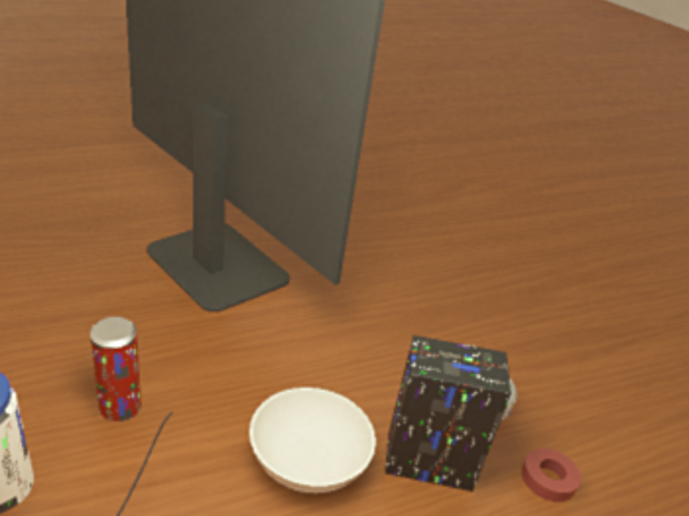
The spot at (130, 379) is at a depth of 78.1 centimetres.
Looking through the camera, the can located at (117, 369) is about 75.9 centimetres away.
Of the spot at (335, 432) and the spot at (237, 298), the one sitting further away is the spot at (237, 298).
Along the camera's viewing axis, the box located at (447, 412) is 74.0 centimetres out.
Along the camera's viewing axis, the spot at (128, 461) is 76.6 centimetres out.
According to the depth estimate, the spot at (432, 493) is 79.6 centimetres from the camera.
